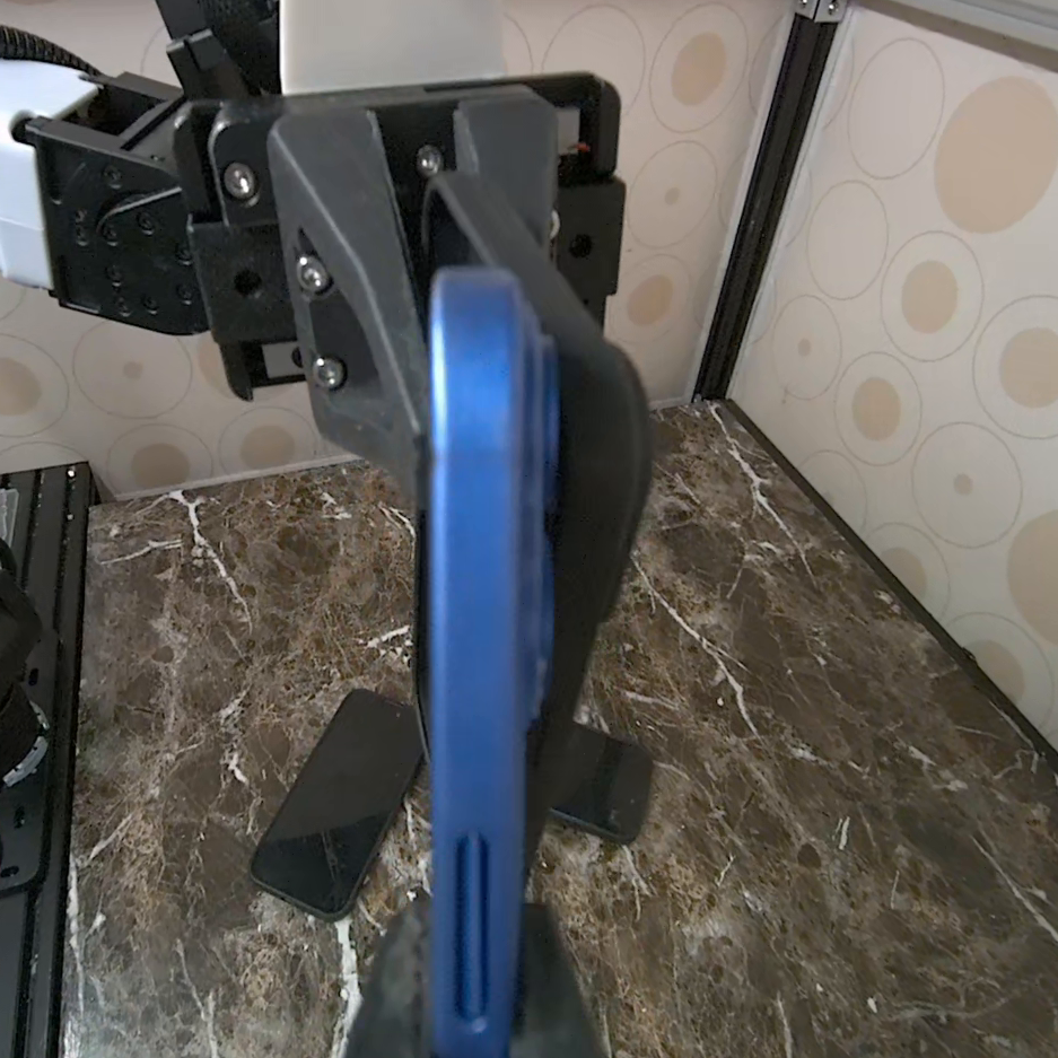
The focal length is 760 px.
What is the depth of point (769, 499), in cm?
78.8
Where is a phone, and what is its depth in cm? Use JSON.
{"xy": [318, 849], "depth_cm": 50.1}
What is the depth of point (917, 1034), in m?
0.449
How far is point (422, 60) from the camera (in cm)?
17.1
